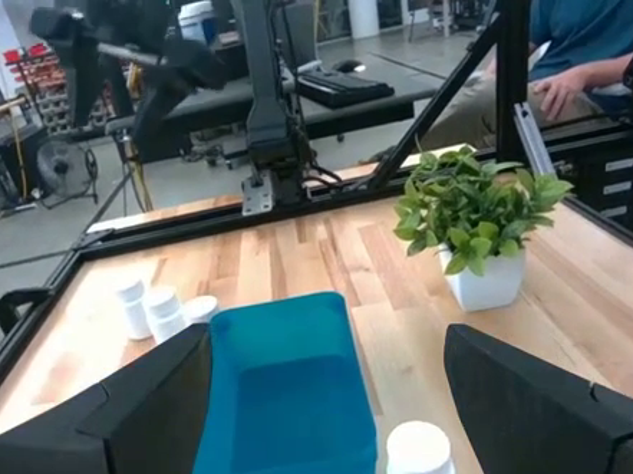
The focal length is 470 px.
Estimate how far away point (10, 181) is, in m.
3.51
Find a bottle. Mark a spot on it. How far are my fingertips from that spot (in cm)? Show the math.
Where the fingertips would meet: pixel (332, 347), depth ≈ 11.0 cm
Bottle: pixel (419, 464), depth ≈ 25.4 cm
Ahead = object depth - fingertip depth = 25.4 - 11.0 = 14.4 cm
Right of the fingertips ≈ 6.2 cm
Down from the fingertips ≈ 9.0 cm
Total distance = √(ahead² + right² + down²) = √(14.4² + 6.2² + 9.0²) = 18.1 cm
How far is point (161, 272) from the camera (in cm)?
66.8
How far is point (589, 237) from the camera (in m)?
0.53
